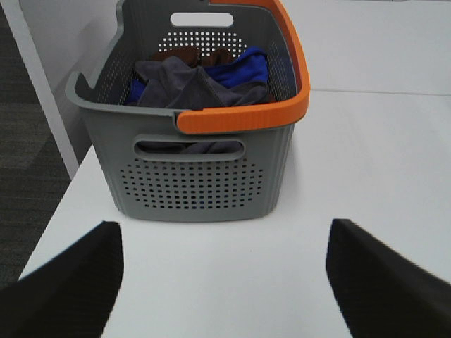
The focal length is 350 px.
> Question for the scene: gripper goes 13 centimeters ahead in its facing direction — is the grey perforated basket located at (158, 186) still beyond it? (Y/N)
Y
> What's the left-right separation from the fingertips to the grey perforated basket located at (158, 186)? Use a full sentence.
For the fingers to line up with the grey perforated basket located at (158, 186), the hand should shift 7.5 centimeters to the left.
